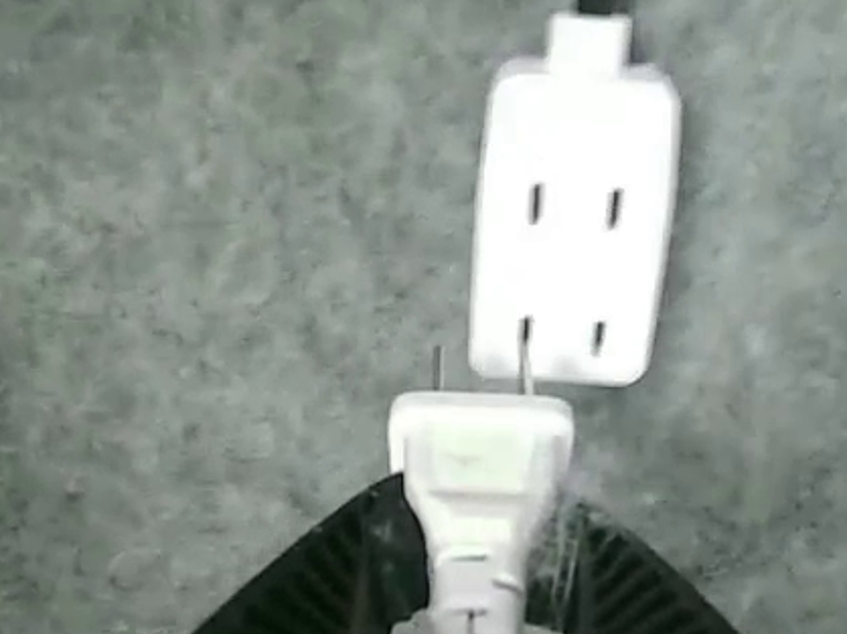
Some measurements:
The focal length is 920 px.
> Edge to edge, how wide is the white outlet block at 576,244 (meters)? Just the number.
0.033
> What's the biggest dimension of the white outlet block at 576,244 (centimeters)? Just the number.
6.2
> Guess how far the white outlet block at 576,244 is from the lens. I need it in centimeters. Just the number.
15.6
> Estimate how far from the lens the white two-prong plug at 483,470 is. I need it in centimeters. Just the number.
12.3
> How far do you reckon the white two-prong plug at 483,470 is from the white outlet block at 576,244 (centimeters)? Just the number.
5.0
